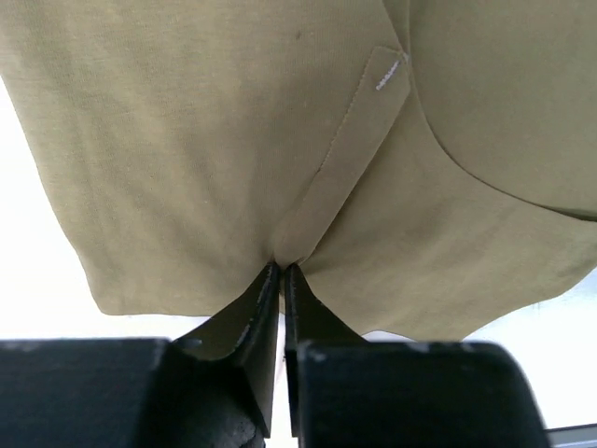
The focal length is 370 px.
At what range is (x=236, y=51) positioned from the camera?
0.323 ft

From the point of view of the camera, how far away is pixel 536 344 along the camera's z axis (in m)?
0.192

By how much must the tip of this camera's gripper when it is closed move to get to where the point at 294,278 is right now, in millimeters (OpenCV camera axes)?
(4, 0, -27)

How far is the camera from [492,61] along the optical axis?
0.332 feet

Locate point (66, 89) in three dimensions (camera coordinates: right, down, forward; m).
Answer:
(-0.066, -0.040, 0.104)

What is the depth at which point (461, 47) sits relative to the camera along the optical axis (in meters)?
0.099

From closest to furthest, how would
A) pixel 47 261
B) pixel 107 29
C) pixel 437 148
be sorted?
1. pixel 107 29
2. pixel 437 148
3. pixel 47 261

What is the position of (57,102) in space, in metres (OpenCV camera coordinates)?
(-0.070, -0.037, 0.105)

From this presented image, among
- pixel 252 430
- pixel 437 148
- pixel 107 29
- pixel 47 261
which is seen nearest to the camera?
pixel 252 430

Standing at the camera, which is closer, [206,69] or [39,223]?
[206,69]

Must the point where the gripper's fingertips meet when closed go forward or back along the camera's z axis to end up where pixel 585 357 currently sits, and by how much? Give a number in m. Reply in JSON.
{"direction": "forward", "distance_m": 0.051}

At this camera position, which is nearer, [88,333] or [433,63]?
[433,63]

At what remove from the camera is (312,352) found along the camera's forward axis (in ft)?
0.109

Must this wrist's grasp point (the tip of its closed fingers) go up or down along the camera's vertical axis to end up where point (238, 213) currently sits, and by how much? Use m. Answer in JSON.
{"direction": "up", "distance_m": 0.022}

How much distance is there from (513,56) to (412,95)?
0.093 ft

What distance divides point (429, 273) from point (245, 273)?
76 millimetres

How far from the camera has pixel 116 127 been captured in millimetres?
112

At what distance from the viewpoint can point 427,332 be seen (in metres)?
0.179

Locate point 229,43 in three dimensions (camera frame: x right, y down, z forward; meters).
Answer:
(-0.018, -0.049, 0.097)

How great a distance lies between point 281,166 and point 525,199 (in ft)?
0.291

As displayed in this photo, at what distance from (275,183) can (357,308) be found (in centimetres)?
7.5

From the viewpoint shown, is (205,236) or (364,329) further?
(364,329)

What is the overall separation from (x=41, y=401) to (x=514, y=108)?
0.422 ft

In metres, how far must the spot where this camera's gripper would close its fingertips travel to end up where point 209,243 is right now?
0.032

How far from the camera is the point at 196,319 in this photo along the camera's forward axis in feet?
0.562

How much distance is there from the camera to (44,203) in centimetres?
13.1
